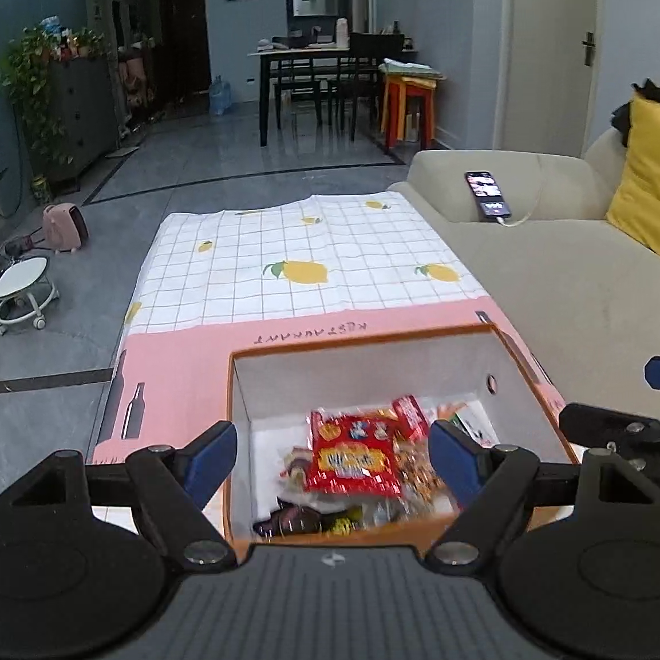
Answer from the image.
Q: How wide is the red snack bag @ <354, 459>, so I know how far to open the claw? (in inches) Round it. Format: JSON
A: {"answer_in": 3}
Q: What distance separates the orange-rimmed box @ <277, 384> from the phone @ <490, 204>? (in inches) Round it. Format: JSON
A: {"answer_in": 29}
